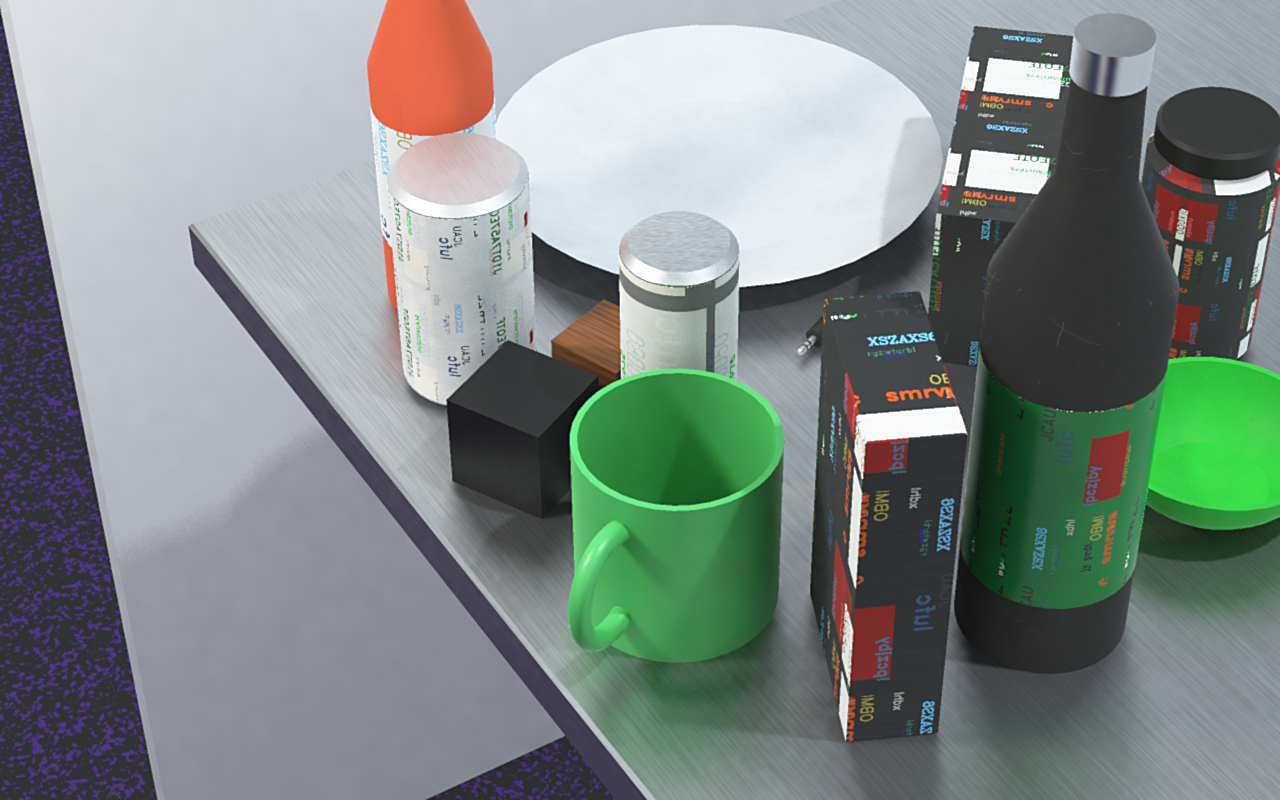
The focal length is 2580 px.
> Tell me if the bottle near x=1070, y=381 is nearer to the camera than 0.7 meters.
no
> Calculate the distance from the mug near x=675, y=553 to the plate near x=724, y=146.
0.39 meters
> how far is the bottle near x=1070, y=381 from the spot at x=341, y=79 in real life
0.77 meters
